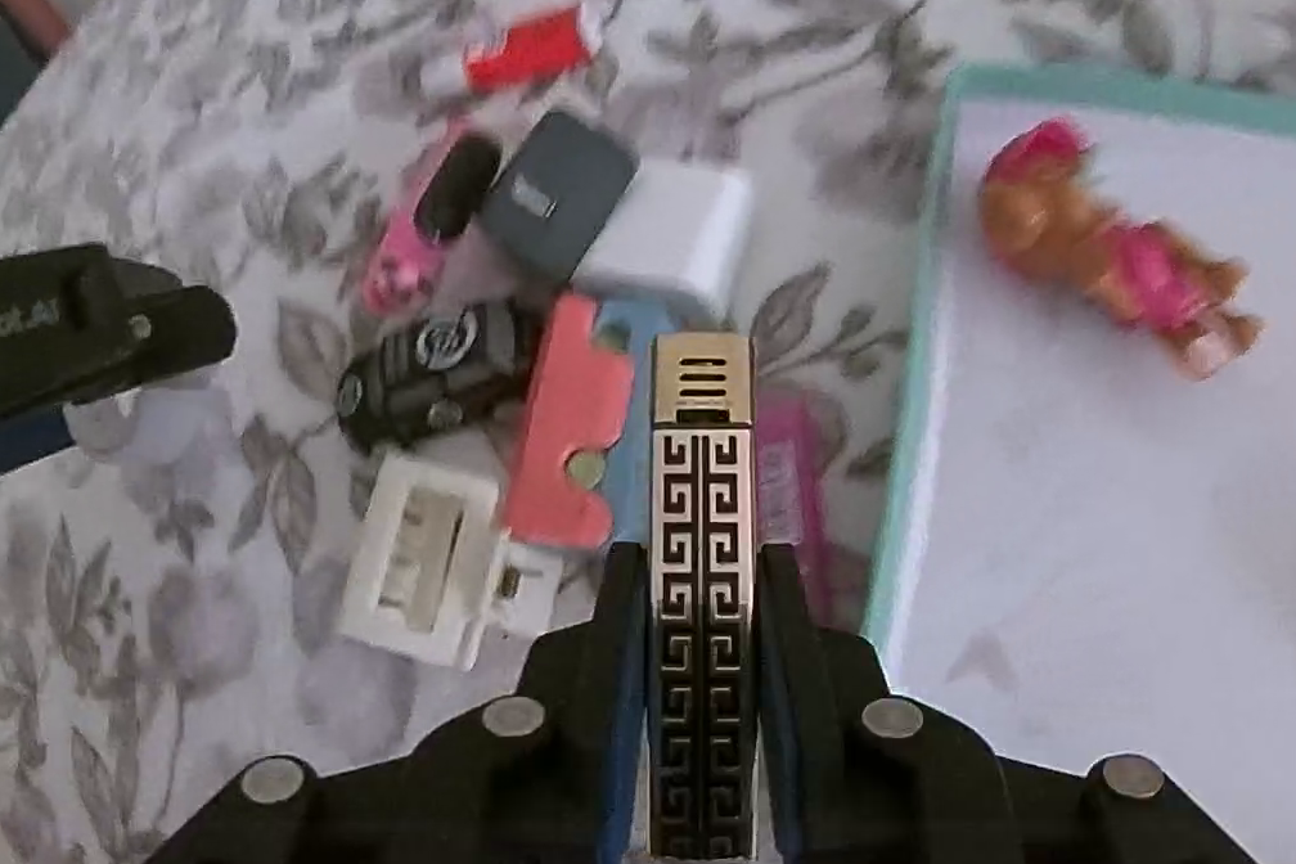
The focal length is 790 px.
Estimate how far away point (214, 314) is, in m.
0.16
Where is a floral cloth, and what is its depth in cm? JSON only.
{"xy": [266, 174], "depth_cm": 31.7}
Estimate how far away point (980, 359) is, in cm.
19.8
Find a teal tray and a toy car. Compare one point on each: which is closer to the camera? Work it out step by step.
Teal tray: at (1295, 109), depth ≈ 17.7 cm
Toy car: at (433, 373), depth ≈ 21.3 cm
Depths: 17.7 < 21.3
Closer: teal tray
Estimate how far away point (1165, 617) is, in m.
0.16
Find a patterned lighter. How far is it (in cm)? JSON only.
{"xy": [700, 585], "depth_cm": 10.9}
